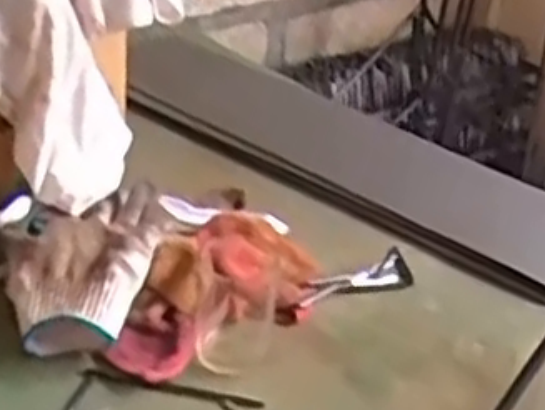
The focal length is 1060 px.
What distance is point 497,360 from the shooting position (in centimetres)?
78.9

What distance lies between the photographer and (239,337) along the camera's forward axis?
2.506 feet

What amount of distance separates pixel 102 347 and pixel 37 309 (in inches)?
2.05

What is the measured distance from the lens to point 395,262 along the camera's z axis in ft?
2.915

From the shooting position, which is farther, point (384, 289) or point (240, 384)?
point (384, 289)

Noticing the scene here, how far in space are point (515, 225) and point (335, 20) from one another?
24.02 inches

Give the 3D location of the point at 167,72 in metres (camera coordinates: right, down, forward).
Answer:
(-0.125, -0.158, 1.276)

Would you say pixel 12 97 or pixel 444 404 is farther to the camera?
pixel 12 97

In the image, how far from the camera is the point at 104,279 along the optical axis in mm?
769

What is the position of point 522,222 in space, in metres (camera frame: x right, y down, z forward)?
(0.262, 0.018, 1.099)

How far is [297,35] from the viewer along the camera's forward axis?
1535 mm

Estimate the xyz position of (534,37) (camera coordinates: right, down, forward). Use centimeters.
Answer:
(45.1, -28.9, 180.5)

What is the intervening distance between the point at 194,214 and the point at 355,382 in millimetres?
214

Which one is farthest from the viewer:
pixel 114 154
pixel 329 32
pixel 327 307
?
pixel 329 32

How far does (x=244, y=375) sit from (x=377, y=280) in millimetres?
168

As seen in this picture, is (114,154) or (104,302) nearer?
(104,302)

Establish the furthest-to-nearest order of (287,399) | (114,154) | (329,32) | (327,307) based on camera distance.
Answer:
(329,32)
(114,154)
(327,307)
(287,399)

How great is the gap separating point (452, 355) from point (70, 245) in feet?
0.963

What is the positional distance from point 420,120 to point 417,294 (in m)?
0.720

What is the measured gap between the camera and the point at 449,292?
0.841 meters

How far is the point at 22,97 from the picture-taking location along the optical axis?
832mm

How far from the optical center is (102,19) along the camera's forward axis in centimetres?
85.4

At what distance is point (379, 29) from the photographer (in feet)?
5.288
